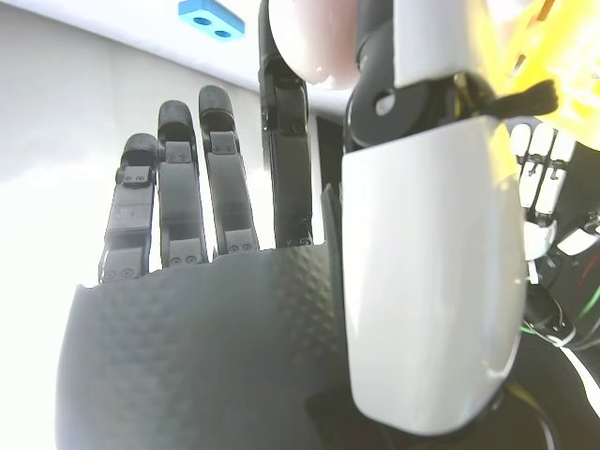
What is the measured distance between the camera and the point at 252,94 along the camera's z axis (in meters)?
0.489

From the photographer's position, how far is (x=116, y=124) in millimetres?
336

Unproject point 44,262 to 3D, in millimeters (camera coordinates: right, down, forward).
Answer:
(-258, 20, 288)

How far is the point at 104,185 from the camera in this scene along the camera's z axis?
328 mm

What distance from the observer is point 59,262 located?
297 millimetres

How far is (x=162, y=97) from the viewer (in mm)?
377

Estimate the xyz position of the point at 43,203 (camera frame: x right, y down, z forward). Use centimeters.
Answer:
(-25.9, -3.8, 28.7)

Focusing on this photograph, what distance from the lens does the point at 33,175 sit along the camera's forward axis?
281 mm

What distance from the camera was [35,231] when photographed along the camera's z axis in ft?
0.927

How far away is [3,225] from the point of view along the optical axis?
26.5 centimetres

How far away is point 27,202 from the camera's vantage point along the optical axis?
0.913 feet
